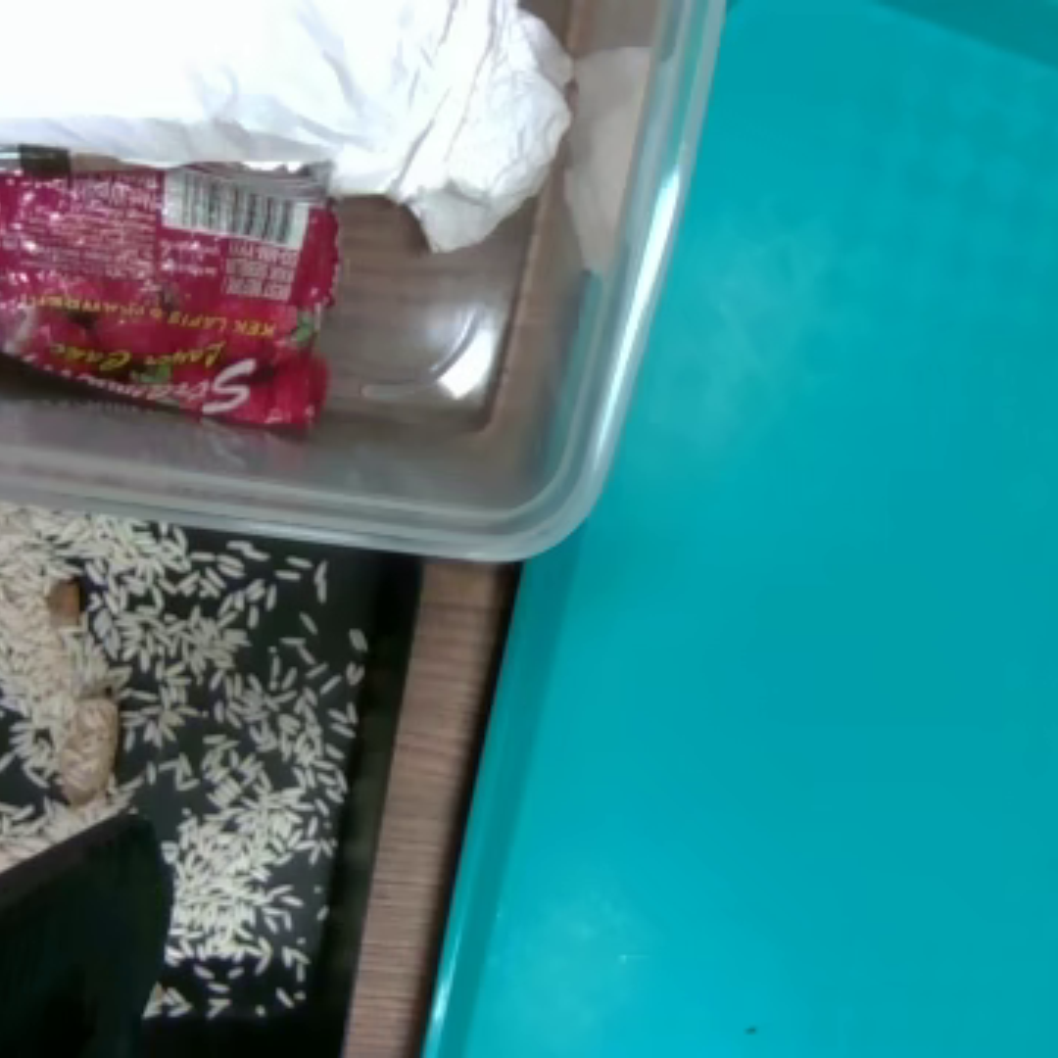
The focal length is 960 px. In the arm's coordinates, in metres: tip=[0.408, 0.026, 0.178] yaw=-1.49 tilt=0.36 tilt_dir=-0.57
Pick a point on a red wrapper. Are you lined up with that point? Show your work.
Red wrapper: pixel (139, 277)
Where the gripper would land: (485, 542)
Offset right in the image ≈ -0.082 m
Offset up in the image ≈ 0.069 m
Image right, in the arm's axes = (cos(yaw), sin(yaw)) = (cos(-1.49), sin(-1.49)) = (0.081, -0.997)
Image up, in the arm's axes = (-sin(yaw), cos(yaw)) = (0.997, 0.081)
Move = offset right * image right + offset up * image up = -0.082 * (0.081, -0.997) + 0.069 * (0.997, 0.081) = (0.062, 0.087) m
Target = tip + move = (0.408, 0.026) + (0.062, 0.087) = (0.470, 0.113) m
Distance to move = sqrt(0.062^2 + 0.087^2) = 0.107 m
Lined up (within 0.02 m)? 0.107 >= 0.02, so no
